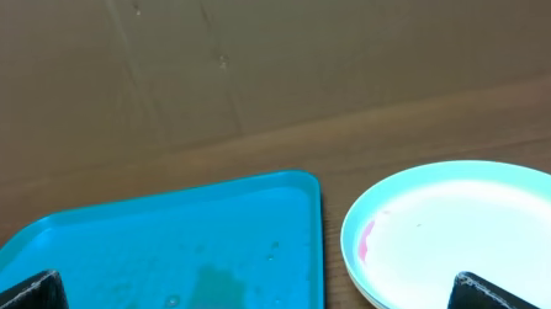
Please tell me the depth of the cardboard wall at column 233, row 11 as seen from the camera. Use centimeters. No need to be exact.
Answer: ~57 cm
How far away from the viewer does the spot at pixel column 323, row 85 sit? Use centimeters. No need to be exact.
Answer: ~60 cm
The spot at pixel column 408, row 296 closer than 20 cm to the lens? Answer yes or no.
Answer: No
